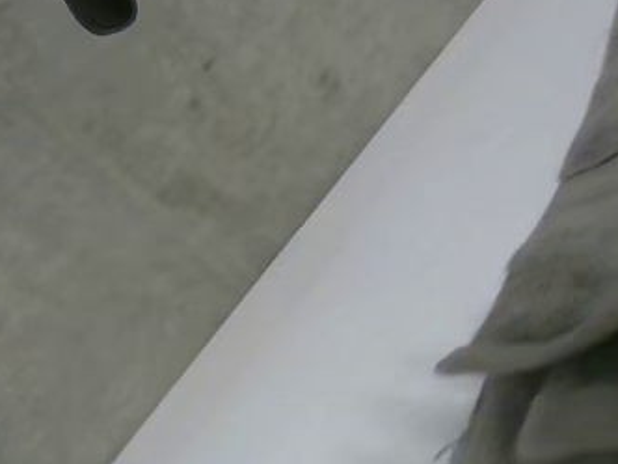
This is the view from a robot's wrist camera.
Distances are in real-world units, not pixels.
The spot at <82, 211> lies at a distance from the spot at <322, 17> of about 30.3 cm.
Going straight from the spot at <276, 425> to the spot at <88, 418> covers 26.3 cm.
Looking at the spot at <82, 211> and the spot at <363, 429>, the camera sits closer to the spot at <363, 429>.
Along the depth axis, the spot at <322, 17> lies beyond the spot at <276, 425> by 30.7 cm.
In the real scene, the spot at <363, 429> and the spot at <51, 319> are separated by 36.2 cm, point to point.
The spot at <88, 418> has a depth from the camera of 63.7 cm.
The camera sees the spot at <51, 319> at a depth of 63.2 cm.
